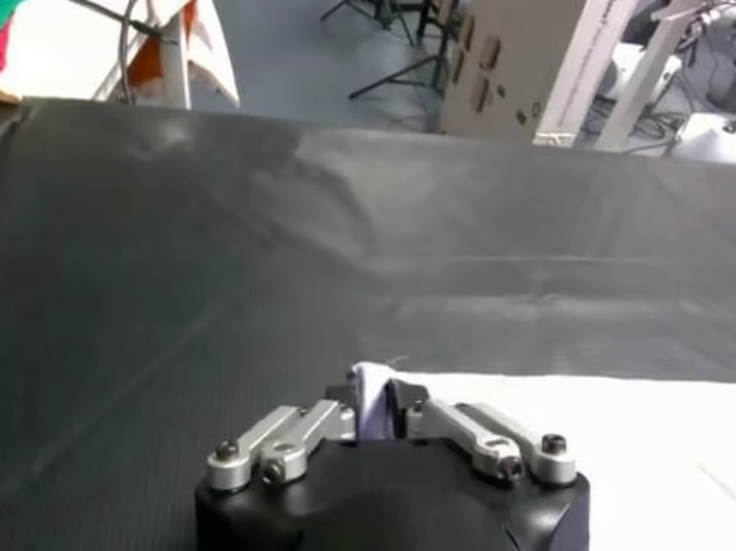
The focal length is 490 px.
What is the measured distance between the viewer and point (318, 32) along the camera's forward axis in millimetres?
2758

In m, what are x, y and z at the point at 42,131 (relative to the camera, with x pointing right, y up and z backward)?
(-0.225, 0.100, -0.333)

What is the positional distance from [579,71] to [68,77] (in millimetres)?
1036

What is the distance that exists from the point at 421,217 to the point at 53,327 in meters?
0.218

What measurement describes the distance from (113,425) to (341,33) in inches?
116.38

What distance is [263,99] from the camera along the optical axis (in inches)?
83.00

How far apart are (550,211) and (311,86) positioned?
6.960ft

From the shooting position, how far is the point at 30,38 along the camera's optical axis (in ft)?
1.383

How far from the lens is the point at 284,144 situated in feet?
1.196

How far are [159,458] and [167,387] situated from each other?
3.3cm

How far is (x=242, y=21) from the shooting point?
271.1 centimetres

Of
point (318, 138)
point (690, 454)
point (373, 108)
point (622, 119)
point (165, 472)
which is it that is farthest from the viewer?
point (373, 108)

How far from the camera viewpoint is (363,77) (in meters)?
2.405

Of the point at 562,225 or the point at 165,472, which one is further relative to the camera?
the point at 562,225

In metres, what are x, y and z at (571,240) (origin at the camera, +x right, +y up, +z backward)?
(0.137, 0.024, -0.334)

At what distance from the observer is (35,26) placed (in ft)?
1.439

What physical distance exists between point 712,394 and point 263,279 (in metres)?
0.242

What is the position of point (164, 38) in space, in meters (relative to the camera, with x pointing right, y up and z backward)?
(-0.349, 0.406, -0.830)

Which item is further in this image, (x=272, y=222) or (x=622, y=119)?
(x=622, y=119)

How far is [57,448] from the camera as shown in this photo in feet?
0.620

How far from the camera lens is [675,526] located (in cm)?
23.8

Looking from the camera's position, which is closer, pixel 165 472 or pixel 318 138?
pixel 165 472

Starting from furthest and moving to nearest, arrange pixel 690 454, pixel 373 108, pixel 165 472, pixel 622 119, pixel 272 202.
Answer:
pixel 373 108 > pixel 622 119 > pixel 272 202 > pixel 690 454 > pixel 165 472
